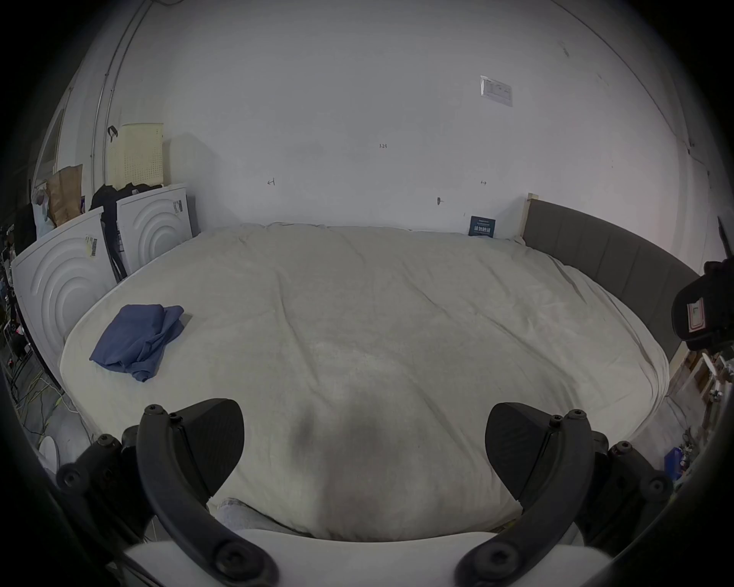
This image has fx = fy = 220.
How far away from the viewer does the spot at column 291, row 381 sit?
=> About 27.8 centimeters from the camera.
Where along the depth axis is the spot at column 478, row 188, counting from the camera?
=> The camera is 107.8 centimeters from the spot at column 478, row 188.
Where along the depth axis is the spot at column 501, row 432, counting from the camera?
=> It's 6.7 centimeters away.
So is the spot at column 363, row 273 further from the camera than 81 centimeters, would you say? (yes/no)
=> no
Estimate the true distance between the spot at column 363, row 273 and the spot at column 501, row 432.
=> About 53.1 centimeters apart.
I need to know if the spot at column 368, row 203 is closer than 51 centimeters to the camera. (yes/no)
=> no
